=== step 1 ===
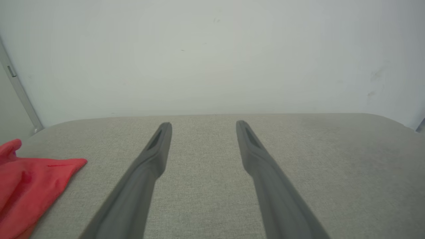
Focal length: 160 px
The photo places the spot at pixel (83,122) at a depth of 427 millimeters.
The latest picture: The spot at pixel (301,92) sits 663 millimeters from the camera.
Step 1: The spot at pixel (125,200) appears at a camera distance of 58 millimeters.
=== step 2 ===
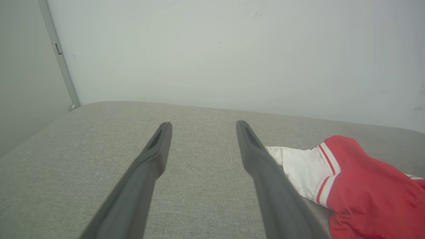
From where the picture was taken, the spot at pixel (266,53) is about 538 millimeters away.
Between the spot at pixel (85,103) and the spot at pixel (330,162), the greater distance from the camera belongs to the spot at pixel (85,103).
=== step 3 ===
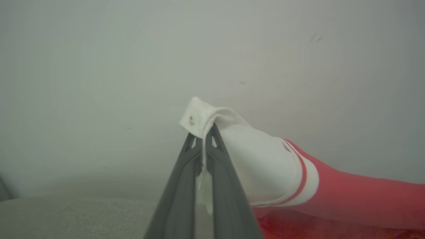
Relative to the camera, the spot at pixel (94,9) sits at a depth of 247 millimeters.
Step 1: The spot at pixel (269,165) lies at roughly 70 millimeters from the camera.
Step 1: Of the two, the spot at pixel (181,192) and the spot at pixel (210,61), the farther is the spot at pixel (210,61).
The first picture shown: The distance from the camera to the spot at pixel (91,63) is 520 millimeters.
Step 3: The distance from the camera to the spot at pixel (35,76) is 287 millimeters.
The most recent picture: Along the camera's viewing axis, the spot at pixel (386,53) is 274 millimeters out.
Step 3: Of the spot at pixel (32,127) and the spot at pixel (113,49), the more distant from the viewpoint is the spot at pixel (32,127).
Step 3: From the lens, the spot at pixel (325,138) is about 340 millimeters away.
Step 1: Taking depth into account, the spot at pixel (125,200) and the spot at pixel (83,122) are 482 millimeters apart.
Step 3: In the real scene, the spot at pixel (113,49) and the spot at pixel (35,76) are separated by 167 millimeters, point to point.
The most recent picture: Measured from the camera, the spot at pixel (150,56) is 277 millimeters away.
